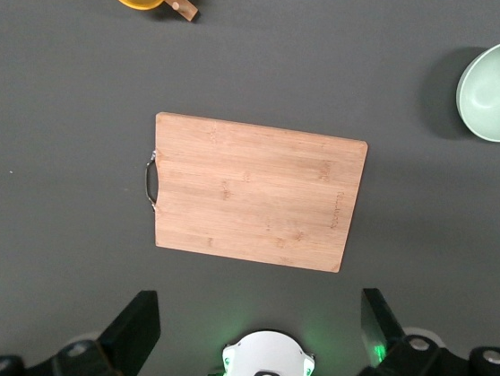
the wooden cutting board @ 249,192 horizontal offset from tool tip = left: 4.5 cm
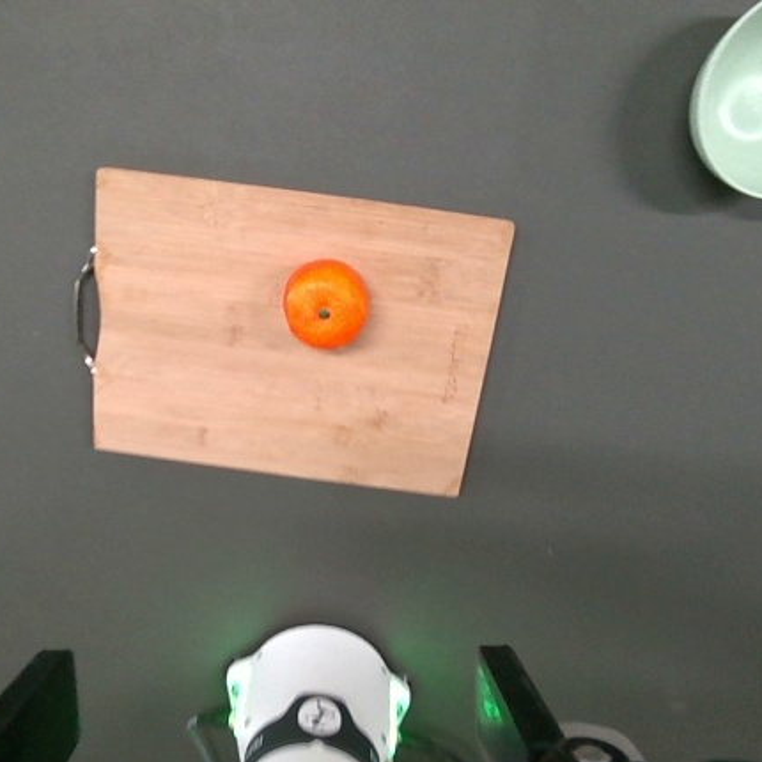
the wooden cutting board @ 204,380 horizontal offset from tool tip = left: 9.1 cm
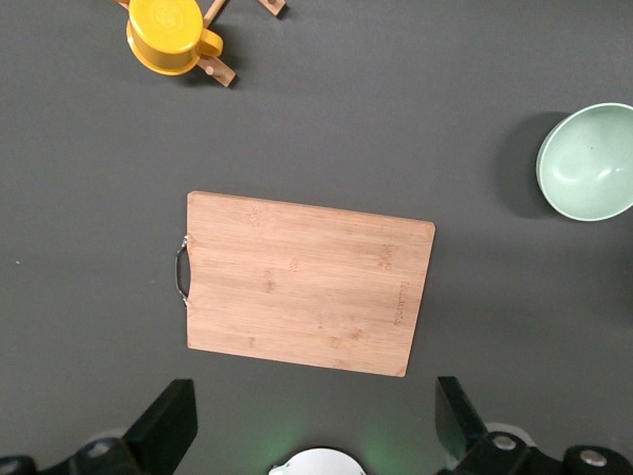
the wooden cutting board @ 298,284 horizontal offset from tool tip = left: 5.2 cm
